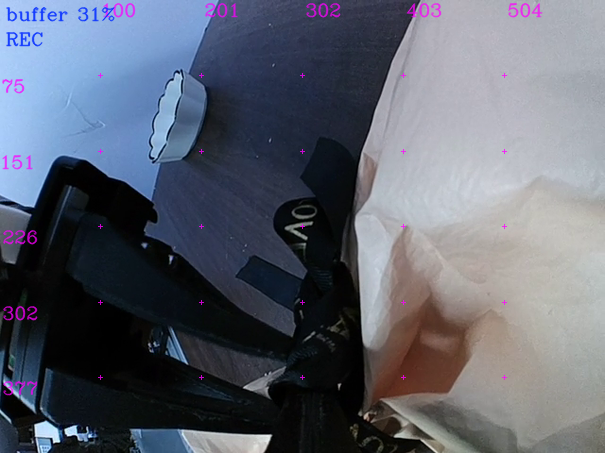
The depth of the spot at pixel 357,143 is 19 centimeters.
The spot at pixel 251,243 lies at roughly 27 centimeters from the camera.
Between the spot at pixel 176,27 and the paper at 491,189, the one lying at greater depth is the spot at pixel 176,27.
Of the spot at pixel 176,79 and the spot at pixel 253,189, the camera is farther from the spot at pixel 176,79.
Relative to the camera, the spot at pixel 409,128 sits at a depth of 6 centimeters.
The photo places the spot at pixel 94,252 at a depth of 8 centimeters.
